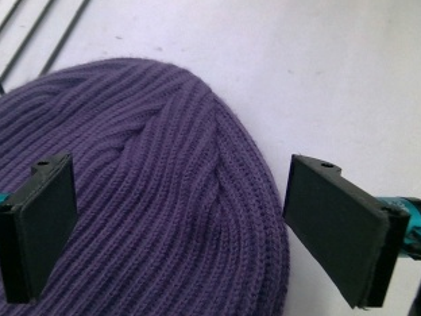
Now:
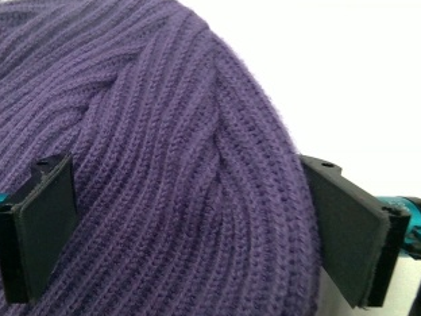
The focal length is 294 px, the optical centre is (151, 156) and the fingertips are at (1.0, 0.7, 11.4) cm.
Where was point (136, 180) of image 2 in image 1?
[159, 201]
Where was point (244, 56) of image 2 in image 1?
[239, 113]
